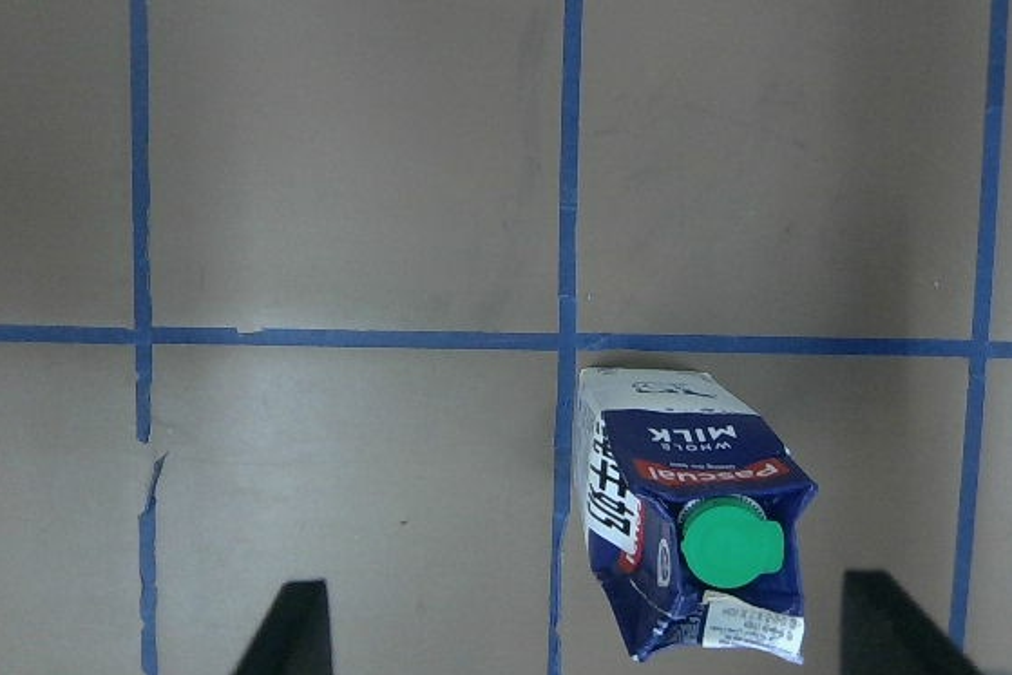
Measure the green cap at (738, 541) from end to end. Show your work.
Real size ≈ 3.5 cm
Opposite edges: (683, 541), (782, 541)
Size in the image = 782 - 683 = 99 px
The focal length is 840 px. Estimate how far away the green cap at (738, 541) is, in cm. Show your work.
Depth = focal length · real size / size in the image = 840 · 3.5 / 99 = 29.7 cm
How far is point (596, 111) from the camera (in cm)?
47.0
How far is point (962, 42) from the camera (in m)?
0.465
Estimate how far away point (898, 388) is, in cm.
48.4
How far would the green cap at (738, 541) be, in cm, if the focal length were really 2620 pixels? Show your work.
Depth = focal length · real size / size in the image = 2620 · 3.5 / 99 = 92.6 cm
